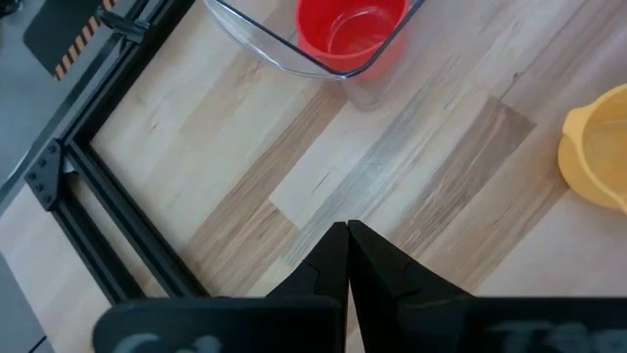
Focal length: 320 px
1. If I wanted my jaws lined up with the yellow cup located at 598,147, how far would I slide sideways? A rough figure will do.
right: 19 cm
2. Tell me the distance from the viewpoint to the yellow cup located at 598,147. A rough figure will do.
22 cm
